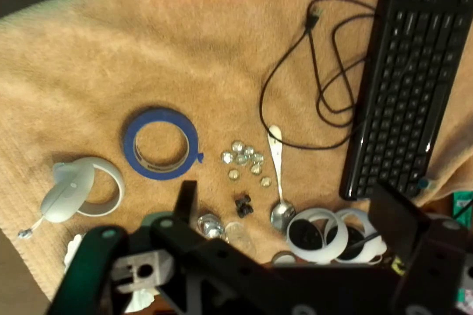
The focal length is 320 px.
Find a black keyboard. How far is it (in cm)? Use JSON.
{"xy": [421, 32], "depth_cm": 43.6}
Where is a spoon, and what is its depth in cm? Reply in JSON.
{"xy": [282, 213], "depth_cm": 54.9}
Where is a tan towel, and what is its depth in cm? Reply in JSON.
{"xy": [53, 73], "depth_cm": 44.2}
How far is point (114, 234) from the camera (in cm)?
10.6
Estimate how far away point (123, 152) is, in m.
0.49
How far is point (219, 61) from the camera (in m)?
0.45
